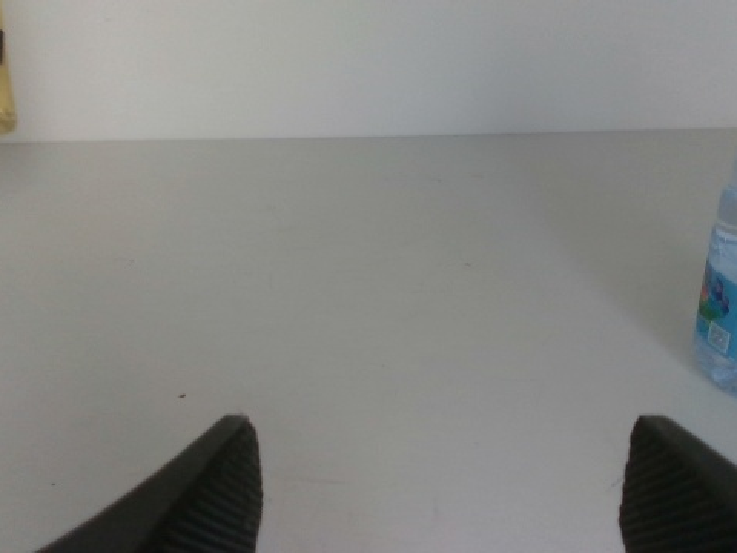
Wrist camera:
Give the depth of pixel 66,91 relative to the camera. Answer: Approximately 25.8 inches.
Give the depth of pixel 447,415 relative to the camera. Answer: Approximately 13.1 inches.
Give the depth of pixel 255,395 relative to the camera. Answer: Approximately 14.1 inches.
Give the depth of pixel 498,492 relative to the camera. Answer: Approximately 11.6 inches.
Give the depth of pixel 301,157 relative to the camera. Answer: Approximately 23.7 inches.
